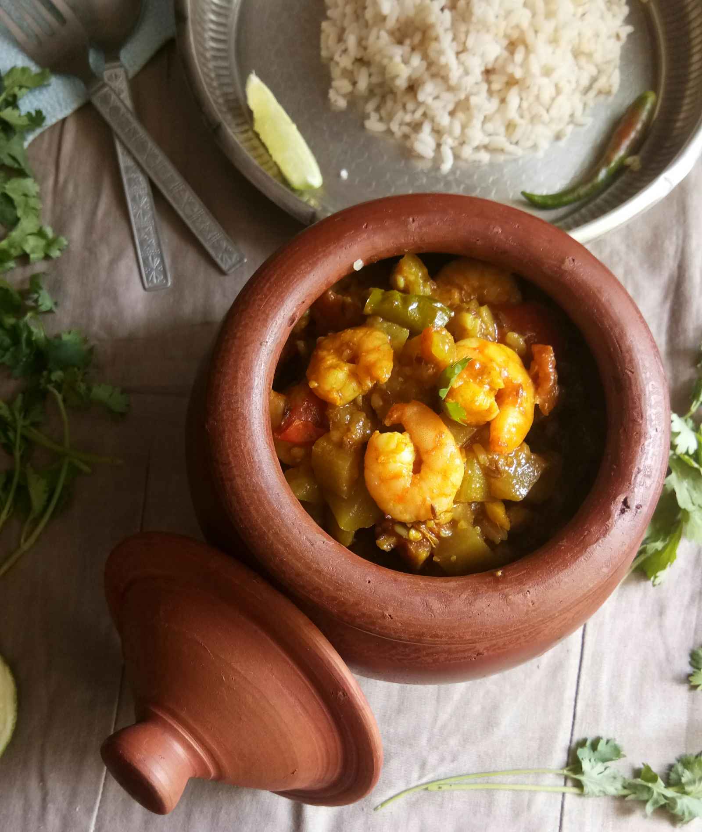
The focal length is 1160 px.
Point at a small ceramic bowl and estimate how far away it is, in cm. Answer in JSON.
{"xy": [378, 593], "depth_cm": 34.8}
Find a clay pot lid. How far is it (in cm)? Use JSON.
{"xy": [229, 682], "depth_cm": 36.5}
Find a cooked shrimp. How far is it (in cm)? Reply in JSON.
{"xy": [405, 461], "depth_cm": 35.9}
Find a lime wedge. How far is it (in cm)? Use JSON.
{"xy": [282, 136], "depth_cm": 49.9}
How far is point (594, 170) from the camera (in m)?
0.51
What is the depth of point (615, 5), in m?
0.52
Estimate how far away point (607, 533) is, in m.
0.36
